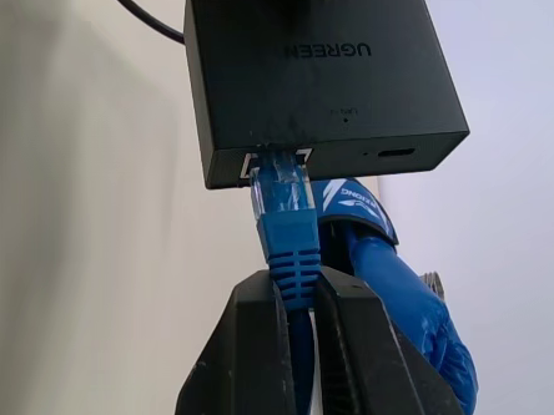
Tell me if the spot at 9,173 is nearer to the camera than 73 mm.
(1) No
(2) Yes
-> 1
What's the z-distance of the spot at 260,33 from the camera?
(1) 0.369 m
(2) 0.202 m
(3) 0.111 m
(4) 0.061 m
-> 3
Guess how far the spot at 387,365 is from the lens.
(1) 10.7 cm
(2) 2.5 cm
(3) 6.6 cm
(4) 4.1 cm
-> 3
